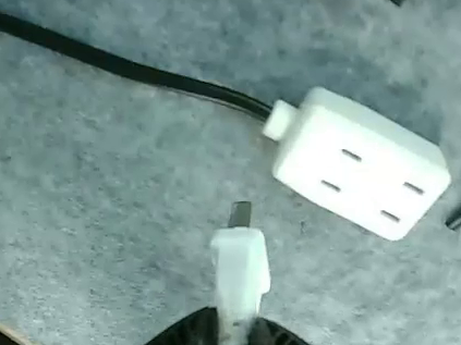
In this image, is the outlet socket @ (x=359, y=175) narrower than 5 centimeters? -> yes
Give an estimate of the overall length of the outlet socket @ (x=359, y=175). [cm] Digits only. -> 5.6
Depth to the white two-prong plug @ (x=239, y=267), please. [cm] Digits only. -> 13.1
